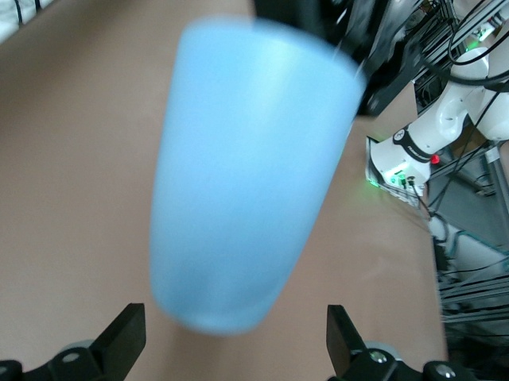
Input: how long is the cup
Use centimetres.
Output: Roughly 21 cm.
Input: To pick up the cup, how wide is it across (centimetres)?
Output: Roughly 11 cm.
